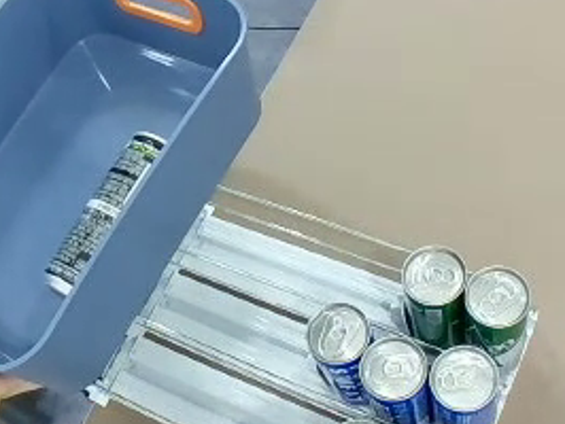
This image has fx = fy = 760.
Is the blue bin at (103, 51) closest to the left or right edge of the photo?
Left.
Which vertical rule-of-thirds line is the blue beverage can at (396, 361) farther from: right or left?
Left.
